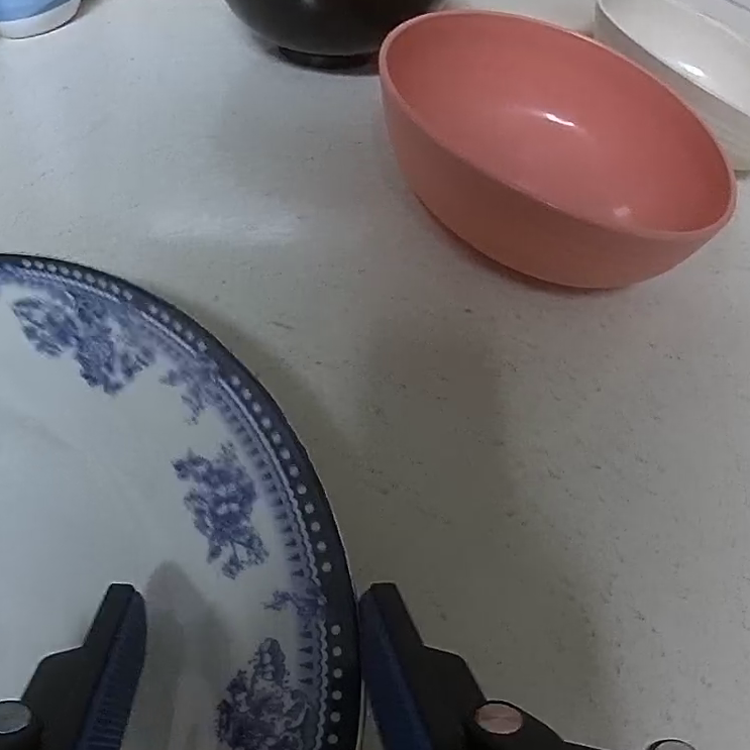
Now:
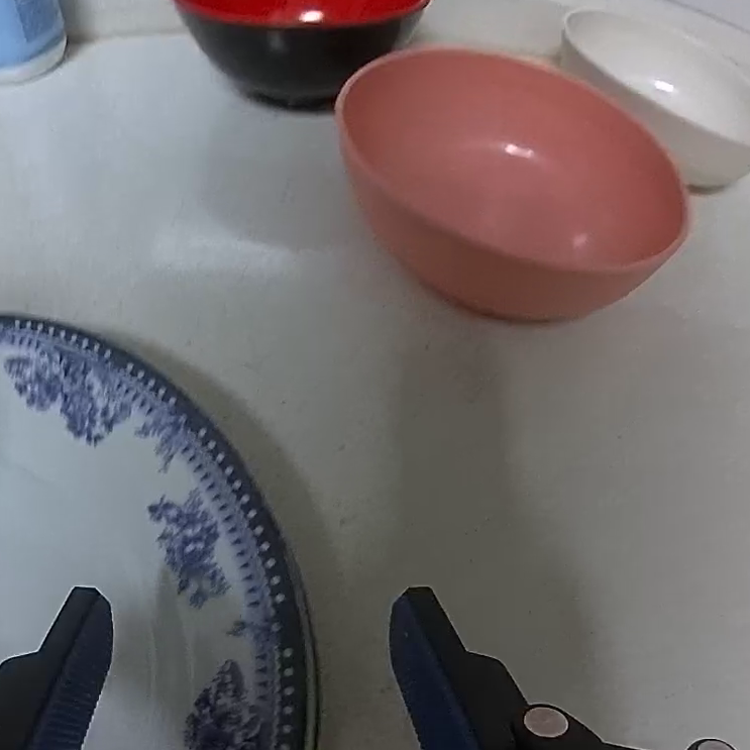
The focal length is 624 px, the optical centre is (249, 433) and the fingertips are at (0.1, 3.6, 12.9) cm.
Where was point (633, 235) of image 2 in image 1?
[676, 209]
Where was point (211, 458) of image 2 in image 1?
[246, 409]
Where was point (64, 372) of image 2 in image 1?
[79, 315]
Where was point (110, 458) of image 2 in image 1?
[131, 409]
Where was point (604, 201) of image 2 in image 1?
[644, 174]
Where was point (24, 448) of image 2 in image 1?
[34, 399]
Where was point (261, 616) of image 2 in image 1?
[306, 587]
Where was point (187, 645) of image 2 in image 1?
[219, 621]
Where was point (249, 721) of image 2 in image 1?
[292, 708]
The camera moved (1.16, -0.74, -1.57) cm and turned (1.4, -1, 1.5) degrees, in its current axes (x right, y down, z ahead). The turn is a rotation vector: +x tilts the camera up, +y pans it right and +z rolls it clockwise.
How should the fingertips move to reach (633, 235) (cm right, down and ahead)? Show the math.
In image 1: (676, 209)
Lens distortion: too large to triangulate
Depth ≈ 18.6 cm
Right of the camera ≈ 13.9 cm
Down from the camera ≈ -7.2 cm
Offset = (right, down, depth) - fingertips = (13.9, -7.2, 18.6) - (0.1, 3.6, 12.9) = (13.8, -10.8, 5.7) cm
Would closing now pinch that exact spot? no
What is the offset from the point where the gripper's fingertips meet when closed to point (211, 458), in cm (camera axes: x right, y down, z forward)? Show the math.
In image 1: (246, 409)
Lens distortion: small
Without the rotation = (246, 409) rotated by (-1.4, 1, -1.5) degrees = (256, 424)
Shift in x = 256 - 211 = 45 px
Pixels from centre = 256 - 249 = 7 px
Depth = (focal length · move right - pixels from centre · move ahead) / shift = (624 · 1.16 - 7 · (-1.57)) / 45 = (723.84 - (-10.99)) / 45 = 734.83 / 45 = 16.3 cm
Right of the camera = (x - centre x) · depth / focal length = (211 - 249) · 16.3 / 624 = -1.0 cm
Down from the camera = (y - centre y) · depth / focal length = (458 - 433) · 16.3 / 624 = 0.7 cm
Offset = (right, down, depth) - fingertips = (-1.0, 0.7, 16.3) - (0.1, 3.6, 12.9) = (-1.1, -2.9, 3.4) cm
Would closing now pinch that exact spot? no
